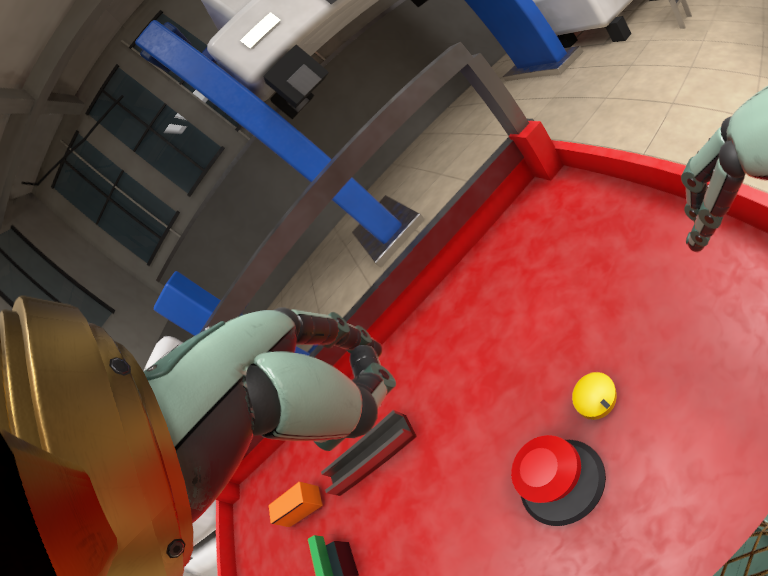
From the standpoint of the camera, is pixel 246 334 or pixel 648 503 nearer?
pixel 246 334

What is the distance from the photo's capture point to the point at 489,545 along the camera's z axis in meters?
0.30

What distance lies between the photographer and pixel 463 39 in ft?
11.58

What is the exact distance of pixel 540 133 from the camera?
0.53 metres

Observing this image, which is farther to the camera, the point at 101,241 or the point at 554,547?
the point at 101,241

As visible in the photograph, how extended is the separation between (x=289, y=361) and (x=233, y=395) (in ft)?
0.07

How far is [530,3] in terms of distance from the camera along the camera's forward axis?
198.1cm

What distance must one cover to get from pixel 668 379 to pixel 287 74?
235.3cm

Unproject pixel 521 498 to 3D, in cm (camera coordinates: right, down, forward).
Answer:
(17.1, 26.1, 30.6)

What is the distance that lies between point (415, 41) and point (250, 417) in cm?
479.8

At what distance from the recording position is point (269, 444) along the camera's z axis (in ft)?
2.44

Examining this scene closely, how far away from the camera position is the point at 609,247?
41.2cm

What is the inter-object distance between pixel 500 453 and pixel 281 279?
4329mm

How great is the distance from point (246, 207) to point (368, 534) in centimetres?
408.0

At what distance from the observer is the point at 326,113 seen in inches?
140.69

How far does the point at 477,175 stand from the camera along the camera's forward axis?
59.7 centimetres

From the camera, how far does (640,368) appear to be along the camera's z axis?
293mm

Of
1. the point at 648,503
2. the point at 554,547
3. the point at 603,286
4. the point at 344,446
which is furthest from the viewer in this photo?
the point at 344,446

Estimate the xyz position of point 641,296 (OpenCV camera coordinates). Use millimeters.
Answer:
(356, 12, 336)

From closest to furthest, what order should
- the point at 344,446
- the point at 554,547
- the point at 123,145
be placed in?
1. the point at 554,547
2. the point at 344,446
3. the point at 123,145

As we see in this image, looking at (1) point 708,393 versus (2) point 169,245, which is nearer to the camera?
(1) point 708,393

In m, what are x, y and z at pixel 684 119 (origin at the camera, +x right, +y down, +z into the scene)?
(1.812, -1.016, 1.084)

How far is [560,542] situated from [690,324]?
1.010 ft
